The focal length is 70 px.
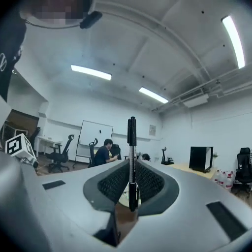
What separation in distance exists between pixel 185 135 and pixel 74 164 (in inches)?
185.54

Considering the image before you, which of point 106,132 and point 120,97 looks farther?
point 120,97

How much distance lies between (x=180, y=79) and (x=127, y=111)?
2.660 meters

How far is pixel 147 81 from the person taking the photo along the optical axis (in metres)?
2.538

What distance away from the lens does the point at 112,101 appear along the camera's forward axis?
11.267 feet

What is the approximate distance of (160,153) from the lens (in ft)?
12.441

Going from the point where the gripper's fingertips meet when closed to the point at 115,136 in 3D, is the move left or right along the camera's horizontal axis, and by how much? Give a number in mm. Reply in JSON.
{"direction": "left", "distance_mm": 498}

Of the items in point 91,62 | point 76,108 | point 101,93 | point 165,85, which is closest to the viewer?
point 91,62

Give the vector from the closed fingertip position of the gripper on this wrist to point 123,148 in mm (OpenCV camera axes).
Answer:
(-135, 974, 3227)

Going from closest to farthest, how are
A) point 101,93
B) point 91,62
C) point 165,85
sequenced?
1. point 91,62
2. point 165,85
3. point 101,93

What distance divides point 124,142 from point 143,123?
4.609 feet

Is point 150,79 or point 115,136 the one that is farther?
point 115,136

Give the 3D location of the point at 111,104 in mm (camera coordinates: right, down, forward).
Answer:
(-666, -1002, 3405)

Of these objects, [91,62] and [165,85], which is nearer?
[91,62]

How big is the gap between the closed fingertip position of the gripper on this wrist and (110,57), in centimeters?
282.2

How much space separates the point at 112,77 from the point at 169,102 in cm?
280.0

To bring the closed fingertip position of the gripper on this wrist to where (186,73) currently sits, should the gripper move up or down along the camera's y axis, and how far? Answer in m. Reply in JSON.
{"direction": "up", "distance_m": 1.838}

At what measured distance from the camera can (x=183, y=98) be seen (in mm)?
2283

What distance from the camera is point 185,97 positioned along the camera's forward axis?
2183 millimetres

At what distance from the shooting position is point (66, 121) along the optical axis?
2726mm

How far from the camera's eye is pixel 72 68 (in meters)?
1.613

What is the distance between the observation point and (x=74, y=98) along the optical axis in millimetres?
2901

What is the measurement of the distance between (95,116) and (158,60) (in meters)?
3.119

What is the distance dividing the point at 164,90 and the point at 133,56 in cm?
194.7

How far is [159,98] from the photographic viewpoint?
250.5 centimetres

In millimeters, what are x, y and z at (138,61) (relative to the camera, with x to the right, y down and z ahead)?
(351, -2001, 1851)

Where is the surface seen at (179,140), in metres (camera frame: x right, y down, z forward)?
(2.472, 0.665, 2.898)
